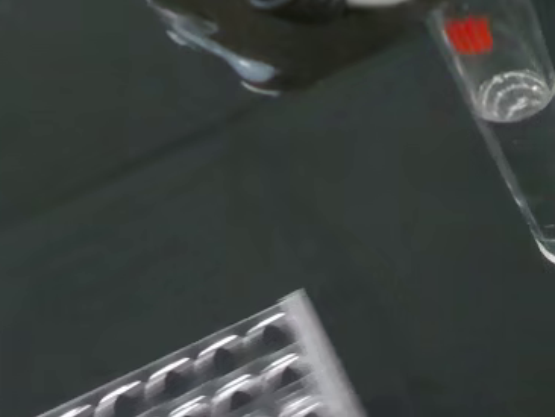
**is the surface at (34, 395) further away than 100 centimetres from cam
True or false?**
false

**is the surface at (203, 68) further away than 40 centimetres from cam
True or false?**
true

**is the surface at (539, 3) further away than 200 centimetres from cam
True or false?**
false

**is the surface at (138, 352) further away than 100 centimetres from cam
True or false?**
false

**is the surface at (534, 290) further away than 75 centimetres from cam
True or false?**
false

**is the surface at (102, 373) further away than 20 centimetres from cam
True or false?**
true

